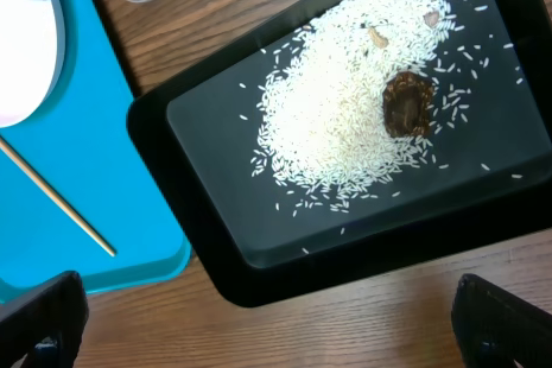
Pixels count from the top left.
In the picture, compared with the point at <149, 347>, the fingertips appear higher.
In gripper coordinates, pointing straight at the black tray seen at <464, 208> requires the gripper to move down.
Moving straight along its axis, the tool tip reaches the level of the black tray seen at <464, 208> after 16cm.
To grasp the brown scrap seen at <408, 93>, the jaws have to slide right.
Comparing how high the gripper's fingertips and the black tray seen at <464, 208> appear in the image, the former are lower.
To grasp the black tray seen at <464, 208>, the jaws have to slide right.
